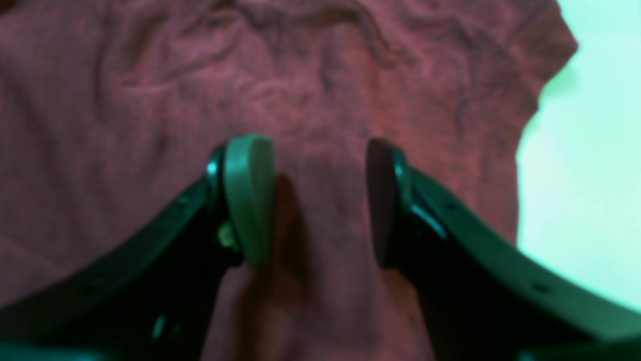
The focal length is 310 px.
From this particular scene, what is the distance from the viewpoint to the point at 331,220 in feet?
0.367

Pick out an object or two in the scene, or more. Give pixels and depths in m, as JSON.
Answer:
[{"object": "worktop", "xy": [603, 177], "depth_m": 0.144}]

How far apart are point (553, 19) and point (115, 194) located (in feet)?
0.703

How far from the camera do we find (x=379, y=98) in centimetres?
13.7

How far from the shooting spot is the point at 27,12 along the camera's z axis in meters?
0.132

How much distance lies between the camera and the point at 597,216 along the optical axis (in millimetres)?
139

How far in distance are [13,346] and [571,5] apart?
0.244 m

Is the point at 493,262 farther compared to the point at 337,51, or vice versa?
the point at 337,51

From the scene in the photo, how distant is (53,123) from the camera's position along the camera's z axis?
0.406ft

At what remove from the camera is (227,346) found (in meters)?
0.103

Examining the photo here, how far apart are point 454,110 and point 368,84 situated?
1.57 inches

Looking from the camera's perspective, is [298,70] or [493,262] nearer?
[493,262]

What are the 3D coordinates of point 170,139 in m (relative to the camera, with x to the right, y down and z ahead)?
(-0.062, -0.017, 0.126)

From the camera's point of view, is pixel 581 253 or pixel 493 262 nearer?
pixel 493 262

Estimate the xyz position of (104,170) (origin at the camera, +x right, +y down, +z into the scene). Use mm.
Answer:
(-87, -4, 122)

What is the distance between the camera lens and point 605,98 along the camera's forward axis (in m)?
0.153

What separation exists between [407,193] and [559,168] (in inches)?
4.21

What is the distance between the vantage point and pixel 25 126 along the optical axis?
4.87 inches
